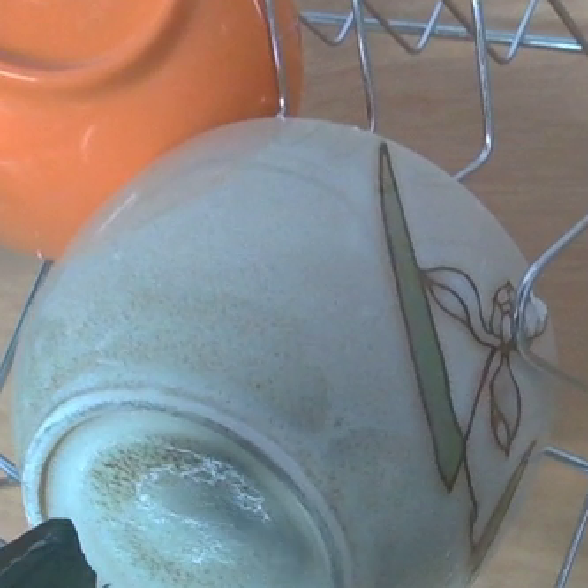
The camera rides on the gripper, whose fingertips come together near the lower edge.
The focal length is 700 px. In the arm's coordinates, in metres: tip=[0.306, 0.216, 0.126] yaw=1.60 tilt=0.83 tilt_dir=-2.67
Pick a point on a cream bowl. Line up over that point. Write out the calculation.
Cream bowl: at (272, 408)
Going straight down, the gripper lands at: (398, 555)
Offset right in the image ≈ -0.012 m
Offset up in the image ≈ 0.021 m
Image right, in the arm's axes = (cos(yaw), sin(yaw)) = (cos(1.60), sin(1.60)) = (-0.029, 1.000)
Image up, in the arm's axes = (-sin(yaw), cos(yaw)) = (-1.000, -0.029)
Move = offset right × image right + offset up × image up = -0.012 × (-0.029, 1.000) + 0.021 × (-1.000, -0.029) = (-0.021, -0.013) m
New position = tip + move = (0.306, 0.216) + (-0.021, -0.013) = (0.285, 0.203) m
Length of the move = √((-0.021)² + (-0.013)²) = 0.025 m
Lined up already (within 0.02 m)? 0.025 ≥ 0.02, so no
